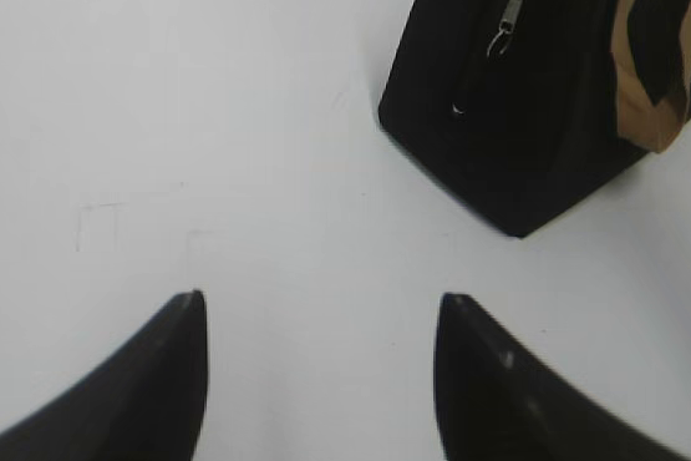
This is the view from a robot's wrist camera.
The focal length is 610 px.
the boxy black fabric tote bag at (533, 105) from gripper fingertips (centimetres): 28.2
